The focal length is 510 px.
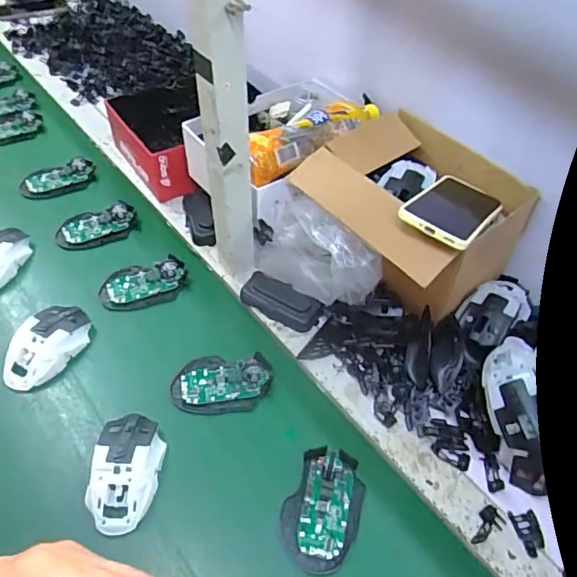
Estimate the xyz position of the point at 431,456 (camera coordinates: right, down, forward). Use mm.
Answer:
(152, 180, 549)

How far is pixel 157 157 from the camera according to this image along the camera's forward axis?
0.750 m

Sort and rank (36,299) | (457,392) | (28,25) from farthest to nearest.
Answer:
1. (28,25)
2. (36,299)
3. (457,392)

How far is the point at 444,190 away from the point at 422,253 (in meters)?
0.148

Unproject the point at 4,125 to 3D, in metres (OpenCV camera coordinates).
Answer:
(-0.504, -0.290, 0.913)

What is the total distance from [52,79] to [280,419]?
85.8 cm

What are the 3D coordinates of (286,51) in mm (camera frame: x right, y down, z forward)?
(-3, -361, 785)

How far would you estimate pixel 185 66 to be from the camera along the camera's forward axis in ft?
3.349

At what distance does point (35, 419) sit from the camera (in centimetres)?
57.5

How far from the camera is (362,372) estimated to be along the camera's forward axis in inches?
23.98

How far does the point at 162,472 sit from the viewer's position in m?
0.542

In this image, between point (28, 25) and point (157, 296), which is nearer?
point (157, 296)

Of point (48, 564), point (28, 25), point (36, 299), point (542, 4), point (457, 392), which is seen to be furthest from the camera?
point (28, 25)

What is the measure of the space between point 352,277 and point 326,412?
154 millimetres

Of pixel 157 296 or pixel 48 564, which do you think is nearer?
pixel 48 564

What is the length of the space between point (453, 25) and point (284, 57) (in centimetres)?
30.2

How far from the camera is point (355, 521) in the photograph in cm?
50.5

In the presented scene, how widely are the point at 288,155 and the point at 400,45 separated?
19.9cm

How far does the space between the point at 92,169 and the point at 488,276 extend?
0.635 metres

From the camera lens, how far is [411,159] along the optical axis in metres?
0.673

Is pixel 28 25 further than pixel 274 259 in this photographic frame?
Yes

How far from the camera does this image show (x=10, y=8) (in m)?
1.226

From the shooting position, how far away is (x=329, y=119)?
0.662 m
